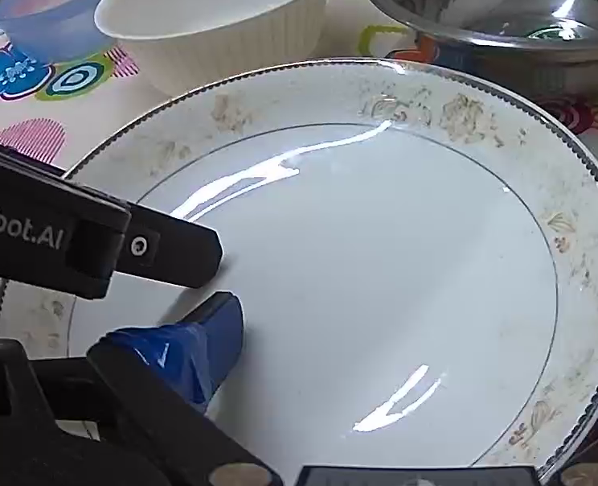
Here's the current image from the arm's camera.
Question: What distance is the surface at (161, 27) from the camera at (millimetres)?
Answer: It's 296 mm away.

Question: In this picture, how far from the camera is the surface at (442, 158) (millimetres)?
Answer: 194 mm or so.

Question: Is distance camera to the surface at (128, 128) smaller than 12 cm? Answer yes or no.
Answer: No.

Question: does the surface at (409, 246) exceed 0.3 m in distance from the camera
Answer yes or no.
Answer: No.

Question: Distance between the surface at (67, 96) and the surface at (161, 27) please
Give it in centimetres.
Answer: Somewhere around 6.5 cm.

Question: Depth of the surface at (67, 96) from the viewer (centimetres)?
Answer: 30.8 cm, roughly.

